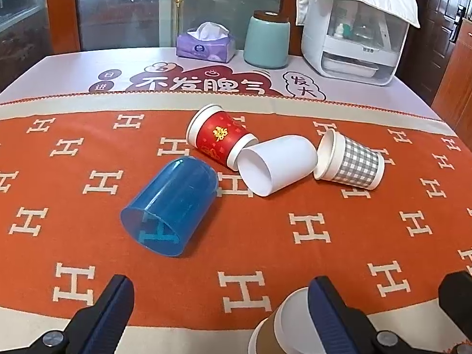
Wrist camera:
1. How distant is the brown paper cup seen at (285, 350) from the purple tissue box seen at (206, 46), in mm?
Just about 693 mm.
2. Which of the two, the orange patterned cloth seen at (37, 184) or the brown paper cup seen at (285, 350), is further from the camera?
The orange patterned cloth, it's more distant.
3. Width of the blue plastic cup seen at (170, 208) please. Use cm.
Something like 6.7 cm.
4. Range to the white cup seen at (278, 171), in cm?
Looks like 34.6 cm.
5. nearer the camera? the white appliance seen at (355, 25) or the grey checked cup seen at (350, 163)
The nearer one is the grey checked cup.
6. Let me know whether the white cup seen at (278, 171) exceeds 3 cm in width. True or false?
true
